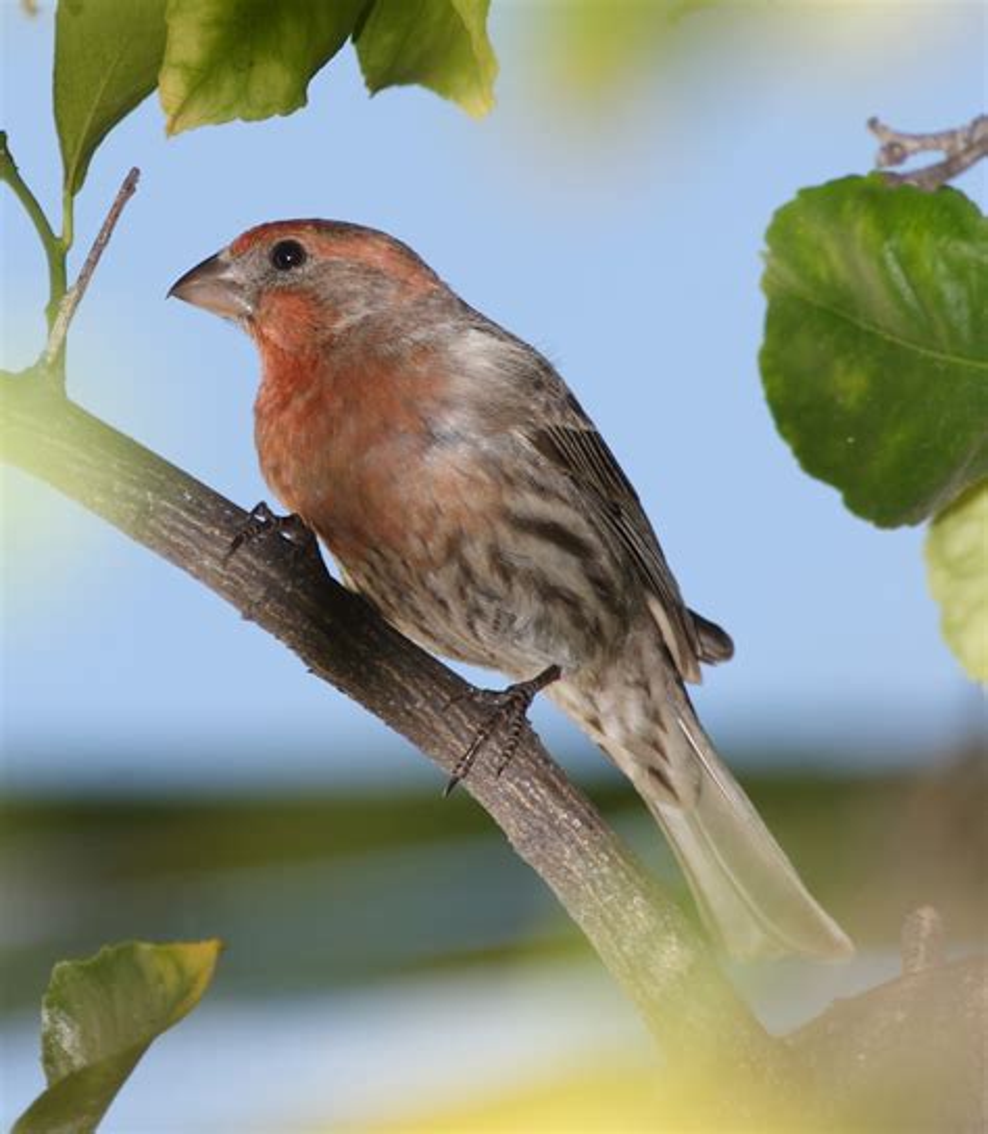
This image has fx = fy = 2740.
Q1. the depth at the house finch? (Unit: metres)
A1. 0.358

